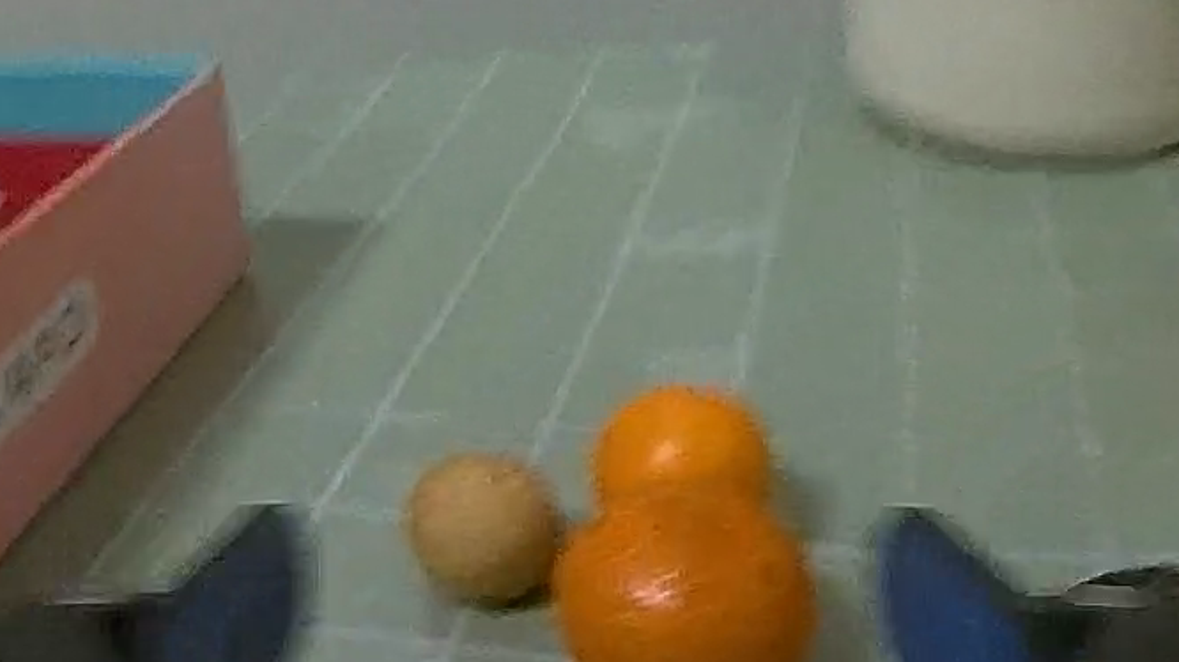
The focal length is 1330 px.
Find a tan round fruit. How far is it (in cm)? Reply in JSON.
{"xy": [480, 512], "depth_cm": 21.1}
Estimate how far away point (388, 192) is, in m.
0.392
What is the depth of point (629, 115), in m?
0.434
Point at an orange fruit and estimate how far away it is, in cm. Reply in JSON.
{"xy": [685, 609], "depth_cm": 17.5}
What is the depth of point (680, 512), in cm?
18.9
